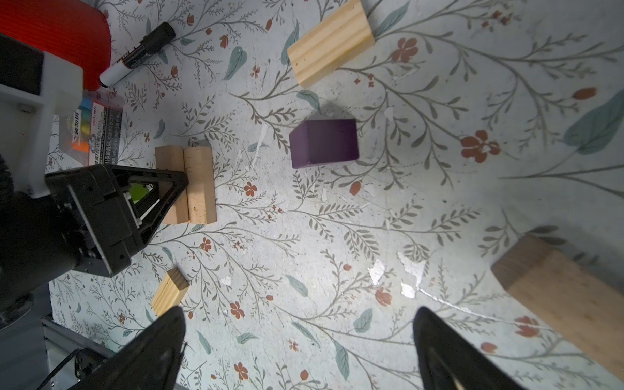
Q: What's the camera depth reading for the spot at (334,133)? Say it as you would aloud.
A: Seventeen centimetres.
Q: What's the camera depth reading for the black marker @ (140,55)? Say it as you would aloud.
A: Twenty-five centimetres.
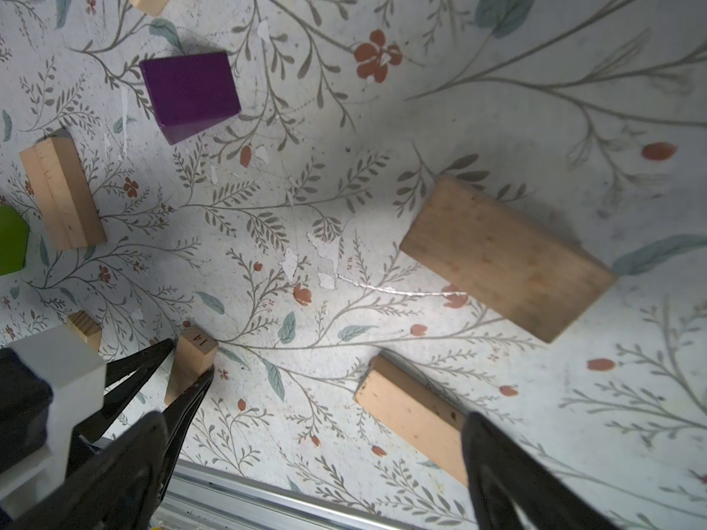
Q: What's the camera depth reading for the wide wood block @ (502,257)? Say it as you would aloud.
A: Eleven centimetres.
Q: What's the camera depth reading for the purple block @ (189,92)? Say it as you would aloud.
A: Fourteen centimetres.
